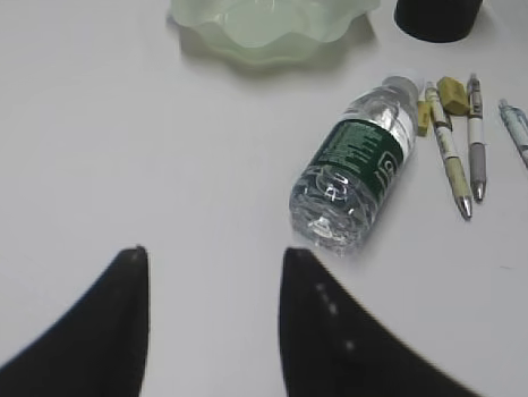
Would a right-to-left scan of this photo reach the bottle at pixel x=338, y=195 before the grey pen at pixel x=478, y=176?
no
If the camera had to face away from the grey pen at pixel x=478, y=176, which way would it rotate, left or right?
left
